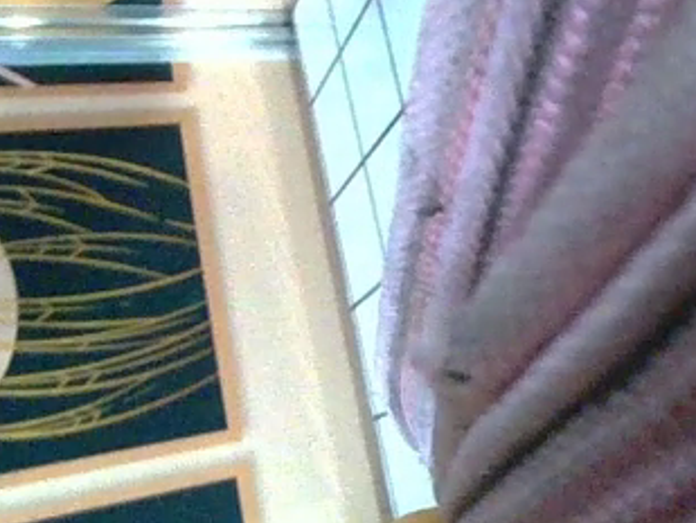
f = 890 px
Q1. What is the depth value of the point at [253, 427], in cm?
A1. 84.9 centimetres.

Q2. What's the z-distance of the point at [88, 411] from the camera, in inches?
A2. 32.2 inches.

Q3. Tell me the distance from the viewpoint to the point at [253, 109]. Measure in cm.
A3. 94.0 centimetres.

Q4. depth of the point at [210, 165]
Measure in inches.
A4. 35.8 inches.

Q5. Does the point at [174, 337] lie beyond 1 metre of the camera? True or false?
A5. False.

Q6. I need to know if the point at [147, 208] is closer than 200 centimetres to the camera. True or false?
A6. True.

